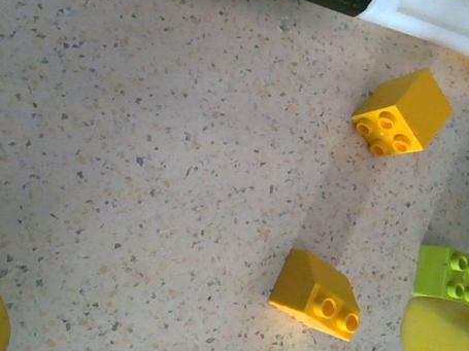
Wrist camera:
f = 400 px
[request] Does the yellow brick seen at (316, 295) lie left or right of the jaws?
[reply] Hmm, right.
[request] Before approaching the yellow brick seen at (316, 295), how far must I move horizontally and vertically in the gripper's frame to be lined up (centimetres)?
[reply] Move the gripper 5.3 cm right and 6.4 cm down.
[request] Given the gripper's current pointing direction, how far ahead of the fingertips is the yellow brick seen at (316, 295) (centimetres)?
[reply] Close to 7.2 cm.
